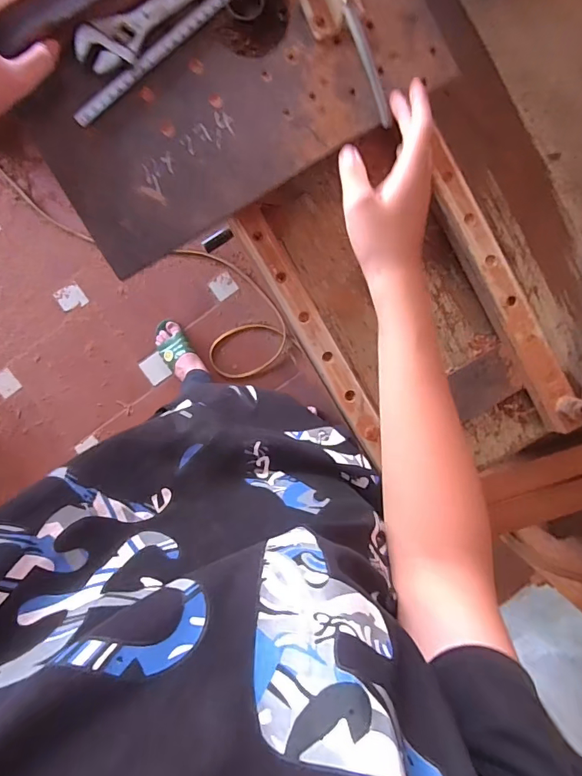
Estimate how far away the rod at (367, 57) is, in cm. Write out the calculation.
Edges: (346, 2), (390, 127)
Actual size ≈ 12.0 cm
Size in the image = √((390 − 346)² + (127 − 2)²) = 133 px
Focal length ≈ 450 px
Depth = focal length × actual size / size in the image = 450 × 12.0 / 133 = 40.6 cm
